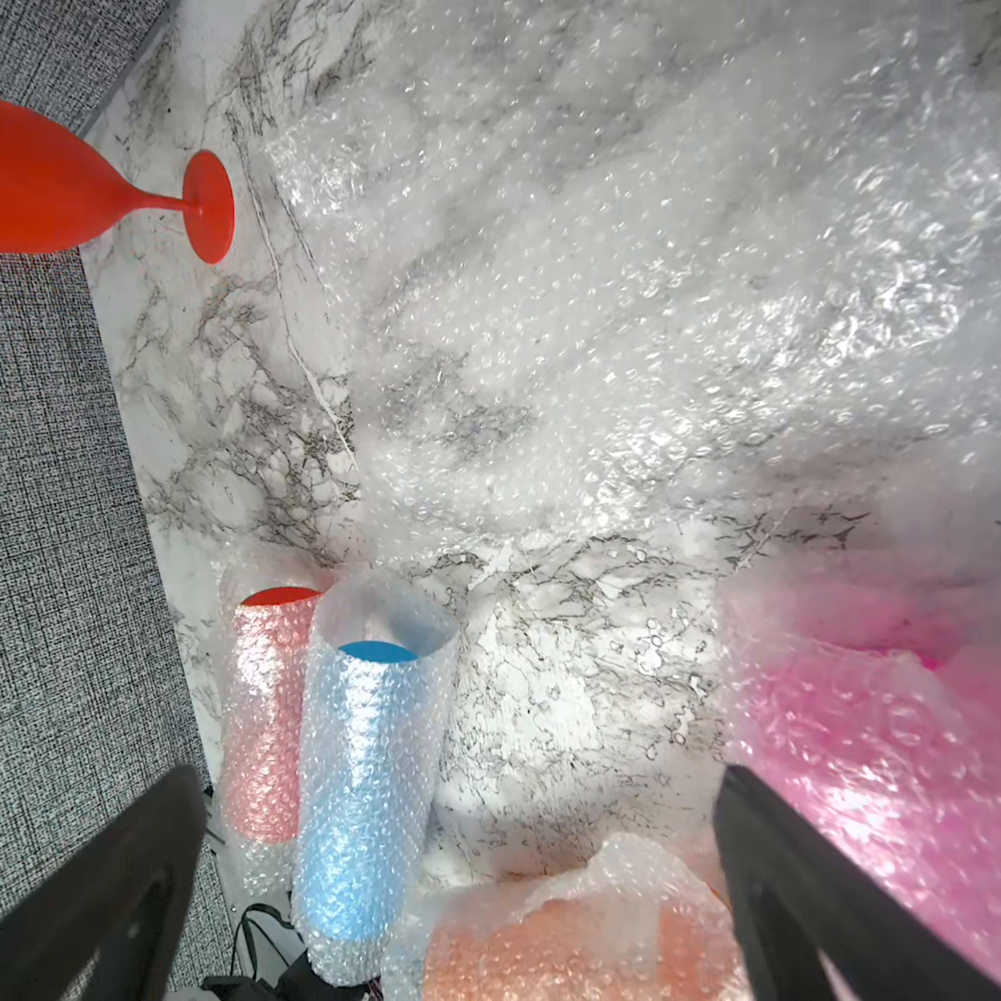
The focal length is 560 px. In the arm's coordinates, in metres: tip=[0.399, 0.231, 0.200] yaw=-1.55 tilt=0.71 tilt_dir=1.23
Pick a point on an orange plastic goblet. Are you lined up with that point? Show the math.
Orange plastic goblet: pixel (17, 189)
Where the gripper would land if lowered vertically: (744, 534)
Gap right in the image ≈ -0.364 m
Gap up in the image ≈ 0.151 m
Image right, in the arm's axes = (cos(yaw), sin(yaw)) = (cos(-1.55), sin(-1.55)) = (0.021, -1.000)
Image up, in the arm's axes = (-sin(yaw), cos(yaw)) = (1.000, 0.021)
Move = gap right * image right + gap up * image up = -0.364 * (0.021, -1.000) + 0.151 * (1.000, 0.021) = (0.143, 0.367) m
Goal = tip + move = (0.399, 0.231) + (0.143, 0.367) = (0.542, 0.598) m
Length of the move = sqrt(0.143^2 + 0.367^2) = 0.394 m
Lined up (within 0.02 m)? 0.394 >= 0.02, so no
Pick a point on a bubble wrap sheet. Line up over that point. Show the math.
Bubble wrap sheet: pixel (657, 220)
Where the gripper would land if lowered vertically: (744, 534)
Gap right in the image ≈ -0.046 m
Gap up in the image ≈ 0.120 m
Image right, in the arm's axes = (cos(yaw), sin(yaw)) = (cos(-1.55), sin(-1.55)) = (0.021, -1.000)
Image up, in the arm's axes = (-sin(yaw), cos(yaw)) = (1.000, 0.021)
Move = gap right * image right + gap up * image up = -0.046 * (0.021, -1.000) + 0.120 * (1.000, 0.021) = (0.119, 0.049) m
Goal = tip + move = (0.399, 0.231) + (0.119, 0.049) = (0.518, 0.280) m
Length of the move = sqrt(0.119^2 + 0.049^2) = 0.129 m
Lined up to begin with (within 0.02 m)? 0.129 >= 0.02, so no
